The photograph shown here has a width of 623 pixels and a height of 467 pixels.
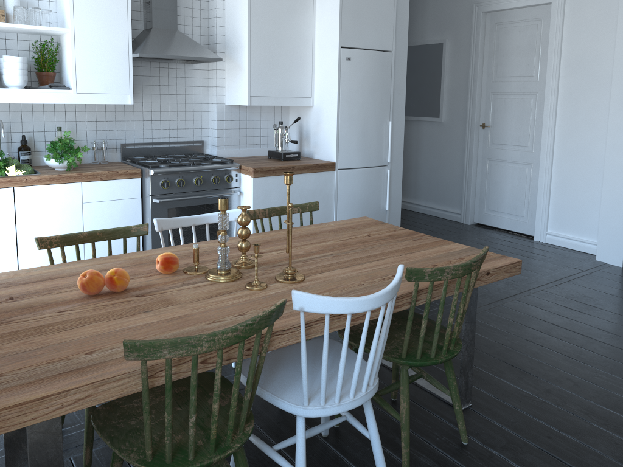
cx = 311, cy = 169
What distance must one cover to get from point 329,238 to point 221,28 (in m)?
2.47

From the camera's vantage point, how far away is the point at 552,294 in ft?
12.9

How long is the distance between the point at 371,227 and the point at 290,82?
1937 mm

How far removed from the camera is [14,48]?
12.1 feet

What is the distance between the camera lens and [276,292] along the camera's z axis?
6.21 ft

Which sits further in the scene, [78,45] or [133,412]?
[78,45]

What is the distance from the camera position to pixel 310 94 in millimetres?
4568

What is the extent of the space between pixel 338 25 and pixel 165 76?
146cm

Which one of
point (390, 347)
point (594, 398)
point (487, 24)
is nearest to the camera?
point (390, 347)

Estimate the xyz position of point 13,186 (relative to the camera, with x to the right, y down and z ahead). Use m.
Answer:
(-1.88, 0.11, 3.39)

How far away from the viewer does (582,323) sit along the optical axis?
135 inches

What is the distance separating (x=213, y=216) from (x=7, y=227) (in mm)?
1561

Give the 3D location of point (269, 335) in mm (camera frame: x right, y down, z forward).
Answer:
(-119, 468, 1513)

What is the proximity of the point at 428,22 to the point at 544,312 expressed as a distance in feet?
12.9

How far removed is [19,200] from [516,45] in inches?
188

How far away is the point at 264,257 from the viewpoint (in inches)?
91.0

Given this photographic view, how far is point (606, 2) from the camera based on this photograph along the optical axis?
4768mm

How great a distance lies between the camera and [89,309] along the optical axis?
5.64 ft

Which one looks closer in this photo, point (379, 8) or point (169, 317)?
point (169, 317)

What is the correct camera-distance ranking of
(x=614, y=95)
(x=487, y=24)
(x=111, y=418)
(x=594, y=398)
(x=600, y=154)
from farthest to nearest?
(x=487, y=24) > (x=600, y=154) > (x=614, y=95) > (x=594, y=398) > (x=111, y=418)

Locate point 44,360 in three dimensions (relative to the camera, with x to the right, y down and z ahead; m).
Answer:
(-0.69, 0.49, 1.38)

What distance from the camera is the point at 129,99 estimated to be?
3.82 meters

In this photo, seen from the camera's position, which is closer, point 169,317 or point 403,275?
point 169,317
